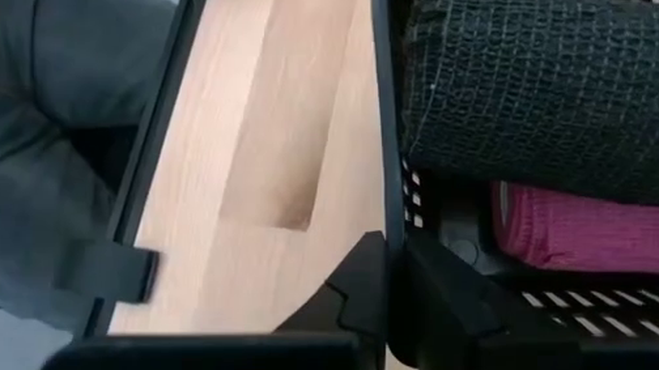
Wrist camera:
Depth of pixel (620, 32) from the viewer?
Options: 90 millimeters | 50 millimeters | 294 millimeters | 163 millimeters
90 millimeters
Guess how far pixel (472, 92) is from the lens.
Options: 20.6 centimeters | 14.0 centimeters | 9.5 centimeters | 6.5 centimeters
9.5 centimeters
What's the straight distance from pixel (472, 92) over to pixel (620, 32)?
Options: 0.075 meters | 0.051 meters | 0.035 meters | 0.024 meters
0.035 meters
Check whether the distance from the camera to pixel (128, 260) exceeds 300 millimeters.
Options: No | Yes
No
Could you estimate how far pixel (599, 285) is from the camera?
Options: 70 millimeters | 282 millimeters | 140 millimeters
140 millimeters
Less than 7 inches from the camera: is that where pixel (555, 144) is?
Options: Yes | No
Yes
